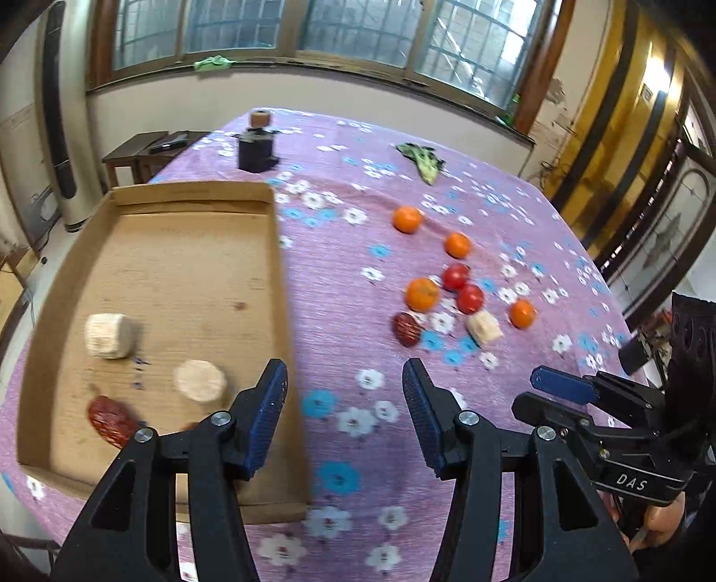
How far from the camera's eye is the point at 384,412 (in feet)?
0.61

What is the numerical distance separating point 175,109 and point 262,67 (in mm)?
560

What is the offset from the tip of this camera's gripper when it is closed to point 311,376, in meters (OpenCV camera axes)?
(-0.024, 0.026, 0.066)

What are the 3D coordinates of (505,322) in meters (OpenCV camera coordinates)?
(0.185, 0.032, 0.277)

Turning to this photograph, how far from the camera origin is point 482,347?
24.1 cm

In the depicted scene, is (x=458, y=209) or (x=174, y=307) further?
(x=458, y=209)

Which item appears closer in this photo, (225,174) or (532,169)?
(225,174)

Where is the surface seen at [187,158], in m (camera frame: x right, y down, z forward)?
(-0.259, -0.223, 0.362)

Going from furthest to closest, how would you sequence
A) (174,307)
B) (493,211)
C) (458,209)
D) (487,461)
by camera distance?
(493,211), (458,209), (174,307), (487,461)

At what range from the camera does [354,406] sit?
187 millimetres

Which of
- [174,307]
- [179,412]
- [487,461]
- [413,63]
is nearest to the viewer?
[487,461]

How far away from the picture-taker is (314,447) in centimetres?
16.2

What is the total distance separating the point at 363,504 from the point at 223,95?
1.61 metres

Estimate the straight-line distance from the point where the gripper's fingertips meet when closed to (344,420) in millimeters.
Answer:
72

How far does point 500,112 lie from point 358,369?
5.331 ft

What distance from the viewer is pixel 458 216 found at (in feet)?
1.33

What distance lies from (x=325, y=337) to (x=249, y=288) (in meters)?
0.08

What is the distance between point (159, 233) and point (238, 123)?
1.368ft

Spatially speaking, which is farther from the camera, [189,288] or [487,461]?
[189,288]

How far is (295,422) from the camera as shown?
147 millimetres

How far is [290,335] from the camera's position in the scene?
0.572 ft

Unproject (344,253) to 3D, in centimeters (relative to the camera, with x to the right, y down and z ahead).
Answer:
(0.0, -4.3, 29.1)

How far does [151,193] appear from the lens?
0.24 metres

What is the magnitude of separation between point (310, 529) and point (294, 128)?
0.67 metres

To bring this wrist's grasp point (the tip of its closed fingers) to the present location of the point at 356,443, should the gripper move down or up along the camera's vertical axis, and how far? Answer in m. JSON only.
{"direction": "down", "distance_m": 0.068}

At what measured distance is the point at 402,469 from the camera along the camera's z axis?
0.523ft

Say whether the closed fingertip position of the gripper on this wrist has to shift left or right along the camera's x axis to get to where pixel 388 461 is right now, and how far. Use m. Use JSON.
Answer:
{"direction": "right", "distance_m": 0.031}
